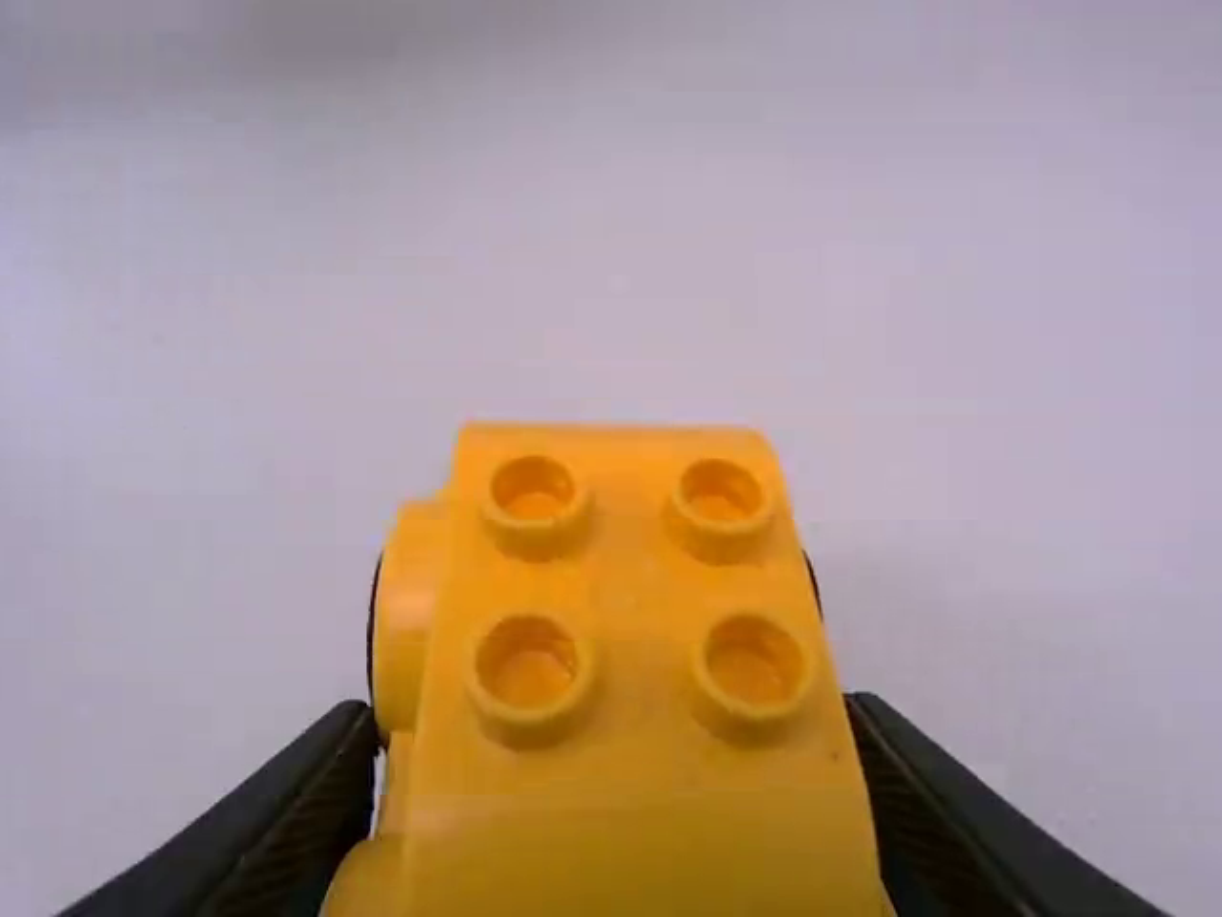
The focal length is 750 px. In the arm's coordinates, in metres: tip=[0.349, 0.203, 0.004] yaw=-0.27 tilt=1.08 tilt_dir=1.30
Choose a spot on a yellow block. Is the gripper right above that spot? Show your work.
Yellow block: at (608, 705)
Going straight down, the gripper lands at: (618, 742)
Gap right in the picture: about 0.000 m
Gap up in the picture: about -0.006 m, after correcting for the viewing angle (in raw pixels, the point is above the landing spot)
Picture right, in the arm's axes = (cos(yaw), sin(yaw)) = (cos(-0.27), sin(-0.27)) = (0.964, -0.267)
Picture up, in the arm's axes = (-sin(yaw), cos(yaw)) = (0.267, 0.964)
Move = gap right * picture right + gap up * picture up = 0.000 * (0.964, -0.267) + (-0.006) * (0.267, 0.964) = (-0.002, -0.006) m
Target = tip + move = (0.349, 0.203) + (-0.002, -0.006) = (0.347, 0.197) m
Distance to move = sqrt((-0.002)^2 + (-0.006)^2) = 0.006 m
Lined up (within 0.02 m)? 0.006 < 0.02, so yes
